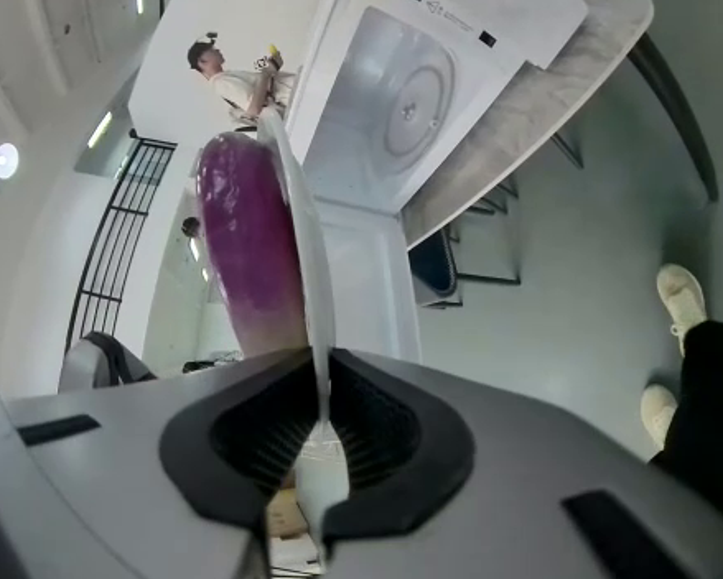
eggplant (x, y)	x=249, y=236
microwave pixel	x=427, y=96
